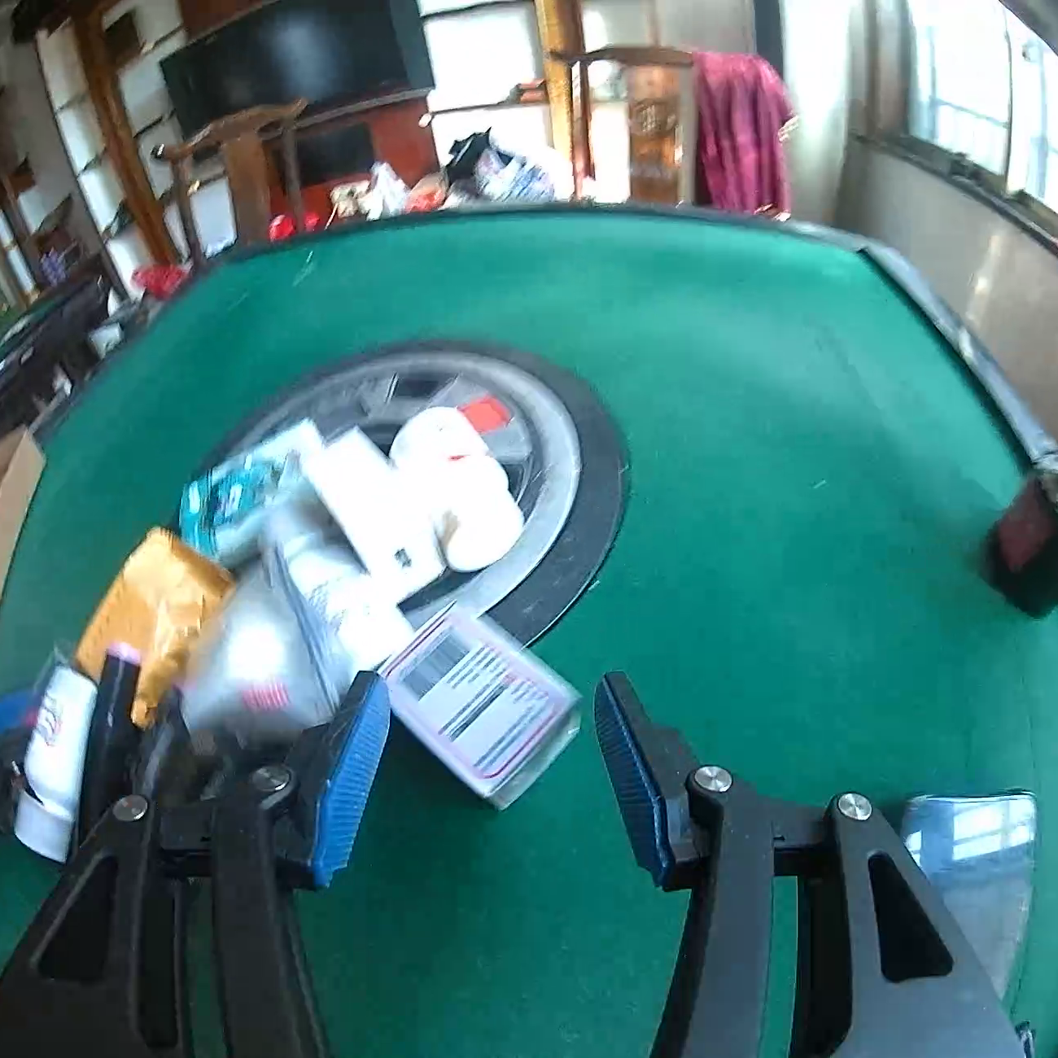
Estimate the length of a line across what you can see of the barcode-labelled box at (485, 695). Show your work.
Real size ≈ 3.6 cm
Edges: (431, 752), (528, 651)
Size in pixels = sqrt((528 - 431)^2 + (752 - 651)^2) = 140 px
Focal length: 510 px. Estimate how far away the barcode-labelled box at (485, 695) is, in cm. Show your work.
Depth = focal length * real size / size in pixels = 510 * 3.6 / 140 = 13.1 cm
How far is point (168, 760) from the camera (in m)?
0.142
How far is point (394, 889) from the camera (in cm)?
12.8
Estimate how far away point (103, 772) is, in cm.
12.9
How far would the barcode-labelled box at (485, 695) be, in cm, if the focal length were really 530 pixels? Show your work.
Depth = focal length * real size / size in pixels = 530 * 3.6 / 140 = 13.6 cm
